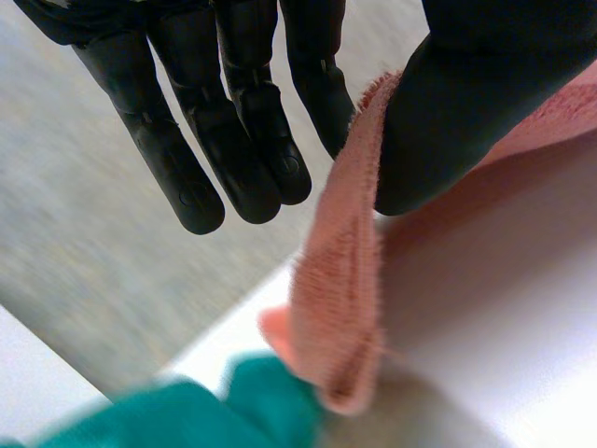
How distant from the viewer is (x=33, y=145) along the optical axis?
1.575ft

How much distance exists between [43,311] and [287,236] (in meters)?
0.365

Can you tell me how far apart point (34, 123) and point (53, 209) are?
0.114m

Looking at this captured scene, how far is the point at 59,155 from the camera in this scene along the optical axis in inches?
19.29

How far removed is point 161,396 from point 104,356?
0.315 metres

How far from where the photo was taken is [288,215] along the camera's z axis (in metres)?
0.591

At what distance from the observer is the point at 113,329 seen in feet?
1.757

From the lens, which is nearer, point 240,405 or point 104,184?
point 240,405

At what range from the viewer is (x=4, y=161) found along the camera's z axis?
1.554 feet

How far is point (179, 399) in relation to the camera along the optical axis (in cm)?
28.1

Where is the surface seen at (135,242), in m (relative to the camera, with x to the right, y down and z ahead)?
(-0.238, 0.022, 0.530)

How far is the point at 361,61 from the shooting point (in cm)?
59.8

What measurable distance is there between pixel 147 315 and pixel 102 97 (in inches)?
12.42

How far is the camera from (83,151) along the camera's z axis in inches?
19.60

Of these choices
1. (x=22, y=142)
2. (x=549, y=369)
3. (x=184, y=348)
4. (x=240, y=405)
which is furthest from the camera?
(x=184, y=348)

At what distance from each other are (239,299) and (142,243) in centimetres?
16.9

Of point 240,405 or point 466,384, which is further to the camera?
point 240,405

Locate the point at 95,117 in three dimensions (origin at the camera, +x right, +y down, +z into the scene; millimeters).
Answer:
(-279, -150, 497)

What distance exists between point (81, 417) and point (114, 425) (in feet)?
0.087

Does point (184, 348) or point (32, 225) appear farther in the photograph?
point (184, 348)

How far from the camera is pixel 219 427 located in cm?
24.9

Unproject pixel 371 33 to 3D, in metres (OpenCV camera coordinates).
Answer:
(0.119, -0.318, 0.597)

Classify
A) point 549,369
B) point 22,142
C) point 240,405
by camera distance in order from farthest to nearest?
point 22,142 > point 240,405 > point 549,369
